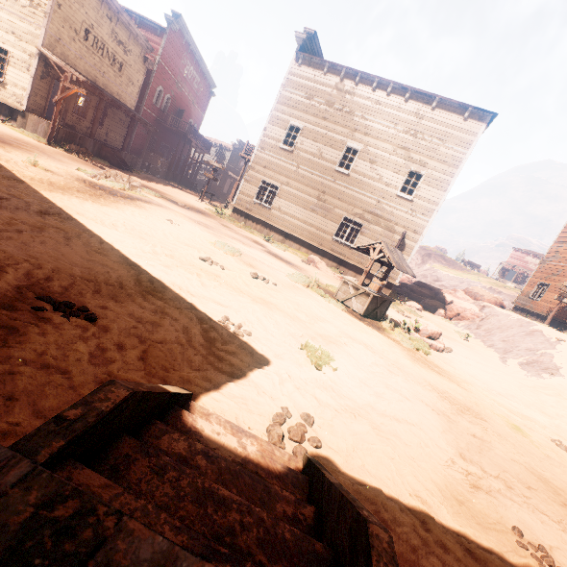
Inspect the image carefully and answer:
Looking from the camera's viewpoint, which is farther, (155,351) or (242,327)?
(242,327)

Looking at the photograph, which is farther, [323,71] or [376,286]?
[323,71]

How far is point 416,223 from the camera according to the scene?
59.1 feet

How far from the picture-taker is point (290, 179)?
20.0m

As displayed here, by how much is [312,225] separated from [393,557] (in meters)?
19.3

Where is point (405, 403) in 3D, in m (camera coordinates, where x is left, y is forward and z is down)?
(-1.82, 4.66, 1.79)

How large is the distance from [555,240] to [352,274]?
780 inches

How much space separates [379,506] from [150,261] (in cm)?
483

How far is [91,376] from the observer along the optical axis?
230 cm

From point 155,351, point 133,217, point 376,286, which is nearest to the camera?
point 155,351

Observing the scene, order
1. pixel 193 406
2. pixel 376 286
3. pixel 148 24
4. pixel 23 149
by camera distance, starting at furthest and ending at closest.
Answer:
pixel 148 24, pixel 23 149, pixel 376 286, pixel 193 406

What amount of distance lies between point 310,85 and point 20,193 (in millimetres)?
18414

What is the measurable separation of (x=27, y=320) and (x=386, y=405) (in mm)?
4155

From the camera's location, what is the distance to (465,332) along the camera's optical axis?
58.5 feet

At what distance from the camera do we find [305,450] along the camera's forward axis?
2.56m

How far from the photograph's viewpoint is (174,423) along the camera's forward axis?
6.54 ft

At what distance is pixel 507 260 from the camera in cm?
5952

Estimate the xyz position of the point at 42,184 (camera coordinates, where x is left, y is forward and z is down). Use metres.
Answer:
(5.79, 7.25, -2.39)

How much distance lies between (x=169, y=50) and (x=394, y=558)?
34459 mm

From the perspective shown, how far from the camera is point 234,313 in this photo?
4868 millimetres

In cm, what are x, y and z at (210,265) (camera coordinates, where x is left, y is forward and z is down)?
(168, 706, -41)

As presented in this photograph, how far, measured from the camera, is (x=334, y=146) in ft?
62.4

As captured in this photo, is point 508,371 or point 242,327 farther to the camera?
point 508,371
